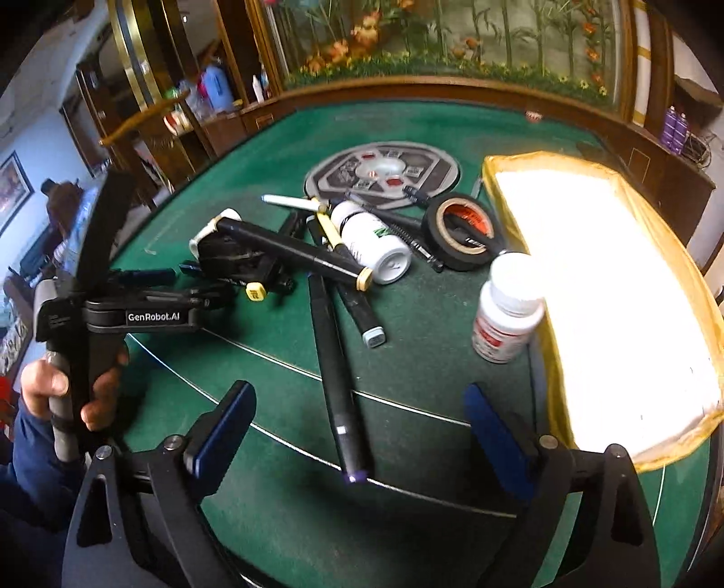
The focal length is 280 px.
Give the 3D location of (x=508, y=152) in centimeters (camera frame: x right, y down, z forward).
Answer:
(21.8, -22.4, 32.3)

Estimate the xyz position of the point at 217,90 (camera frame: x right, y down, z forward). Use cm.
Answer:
(-88.8, -133.0, 116.8)

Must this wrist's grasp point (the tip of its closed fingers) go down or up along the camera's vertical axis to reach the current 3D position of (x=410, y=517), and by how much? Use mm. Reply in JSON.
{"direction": "down", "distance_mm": 73}

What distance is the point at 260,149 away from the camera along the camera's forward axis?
477mm

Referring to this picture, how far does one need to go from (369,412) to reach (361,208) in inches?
6.26

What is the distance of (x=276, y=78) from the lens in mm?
1118

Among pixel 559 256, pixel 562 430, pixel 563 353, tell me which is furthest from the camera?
pixel 559 256

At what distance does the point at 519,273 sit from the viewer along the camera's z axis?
11.7cm

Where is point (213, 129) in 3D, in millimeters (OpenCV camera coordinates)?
(-904, -1078, 1288)

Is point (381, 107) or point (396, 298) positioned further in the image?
point (381, 107)

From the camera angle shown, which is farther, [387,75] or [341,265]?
[387,75]

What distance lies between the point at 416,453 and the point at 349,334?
0.088 meters

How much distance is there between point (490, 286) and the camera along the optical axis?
12.5cm

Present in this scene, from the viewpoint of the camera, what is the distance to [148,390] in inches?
7.07

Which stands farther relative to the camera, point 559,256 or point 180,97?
point 180,97

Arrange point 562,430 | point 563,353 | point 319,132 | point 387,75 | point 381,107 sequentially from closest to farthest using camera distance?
point 562,430 → point 563,353 → point 319,132 → point 381,107 → point 387,75

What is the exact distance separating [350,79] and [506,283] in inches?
57.45

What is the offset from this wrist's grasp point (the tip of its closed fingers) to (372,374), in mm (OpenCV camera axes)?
(6, 6, 35)

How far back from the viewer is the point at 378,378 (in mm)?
162

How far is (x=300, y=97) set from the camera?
115.6 cm

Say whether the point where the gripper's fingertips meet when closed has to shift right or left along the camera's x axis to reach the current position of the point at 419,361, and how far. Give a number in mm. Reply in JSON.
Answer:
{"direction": "right", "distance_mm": 35}

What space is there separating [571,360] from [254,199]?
0.381 meters

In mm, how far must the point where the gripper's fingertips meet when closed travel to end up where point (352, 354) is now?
46

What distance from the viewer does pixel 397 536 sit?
0.105 meters

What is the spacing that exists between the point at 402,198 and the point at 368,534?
0.933 feet

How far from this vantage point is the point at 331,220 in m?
0.231
